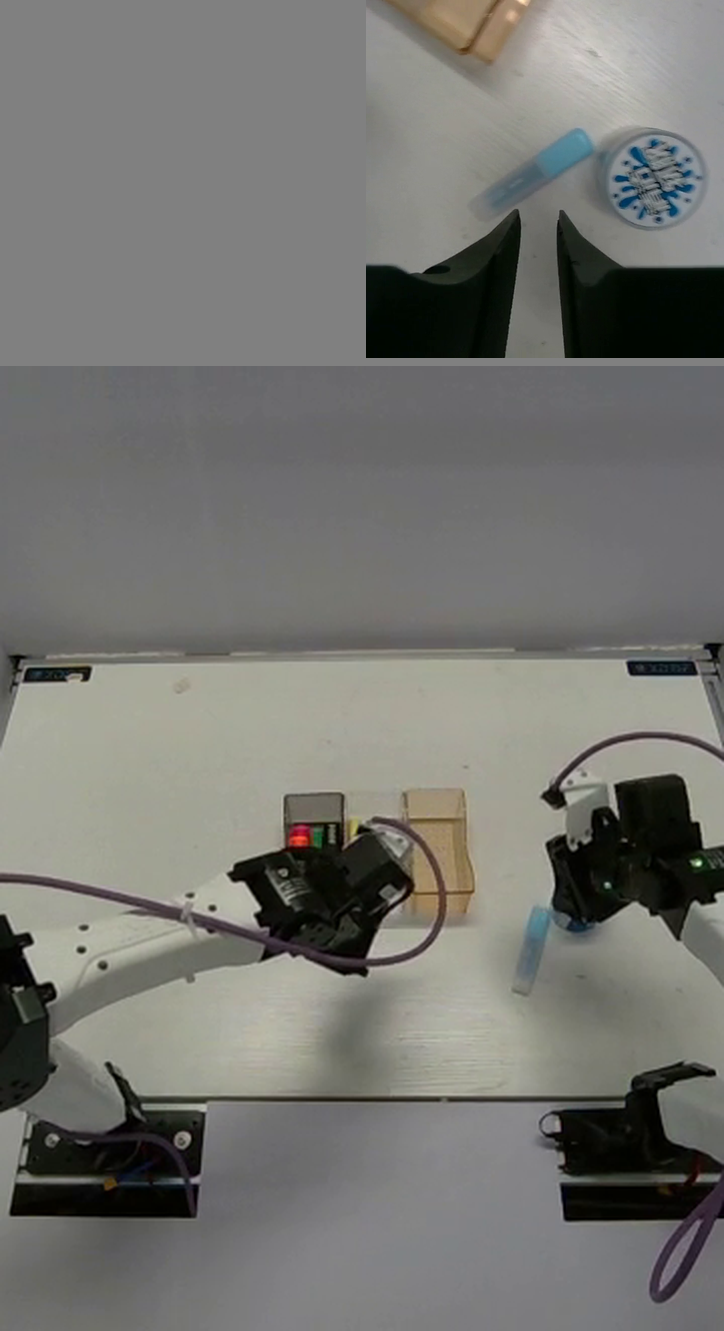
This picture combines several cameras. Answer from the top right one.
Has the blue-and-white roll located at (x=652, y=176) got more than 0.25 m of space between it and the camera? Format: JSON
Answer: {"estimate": false}
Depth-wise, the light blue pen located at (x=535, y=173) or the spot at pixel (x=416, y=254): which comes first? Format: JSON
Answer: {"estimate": "light blue pen located at (x=535, y=173)"}
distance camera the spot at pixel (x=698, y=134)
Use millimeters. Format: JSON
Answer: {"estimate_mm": 237}
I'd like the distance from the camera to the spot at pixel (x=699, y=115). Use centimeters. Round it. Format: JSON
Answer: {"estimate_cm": 23}
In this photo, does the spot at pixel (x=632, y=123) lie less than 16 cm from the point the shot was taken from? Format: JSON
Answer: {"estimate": false}
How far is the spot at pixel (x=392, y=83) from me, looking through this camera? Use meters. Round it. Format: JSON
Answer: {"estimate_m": 0.25}
